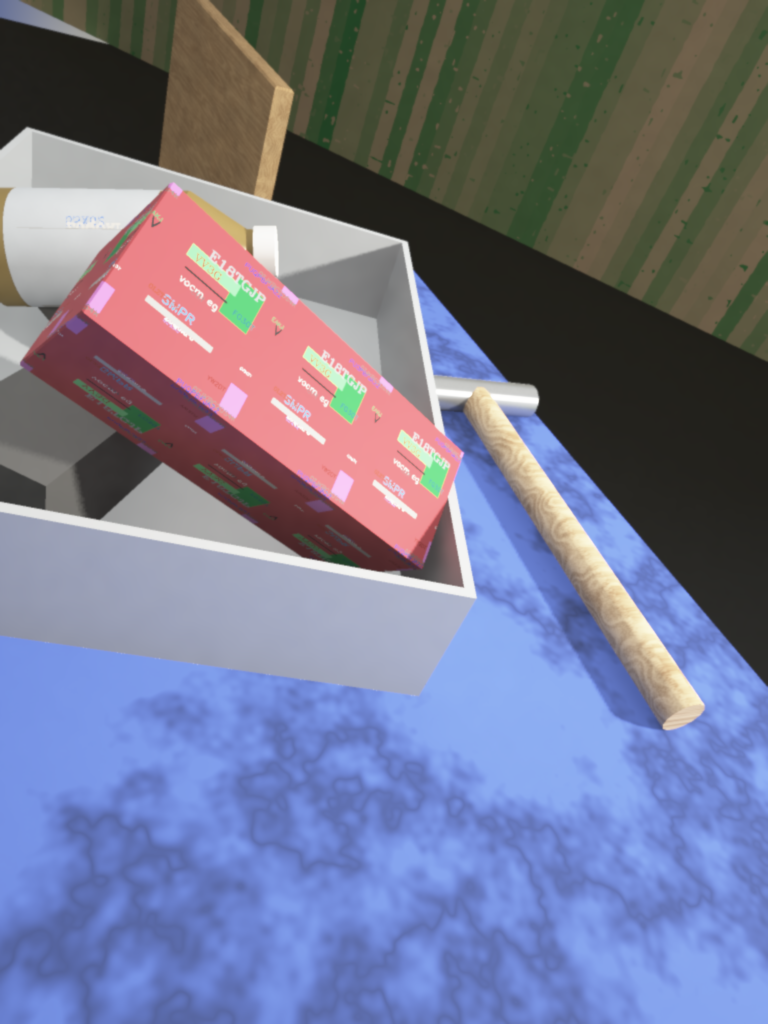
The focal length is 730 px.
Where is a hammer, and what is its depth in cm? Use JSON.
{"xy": [572, 544], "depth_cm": 46.3}
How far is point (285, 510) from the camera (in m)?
0.34
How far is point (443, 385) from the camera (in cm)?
55.9
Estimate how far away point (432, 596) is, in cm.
31.7
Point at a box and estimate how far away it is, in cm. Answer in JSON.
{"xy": [247, 393], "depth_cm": 29.5}
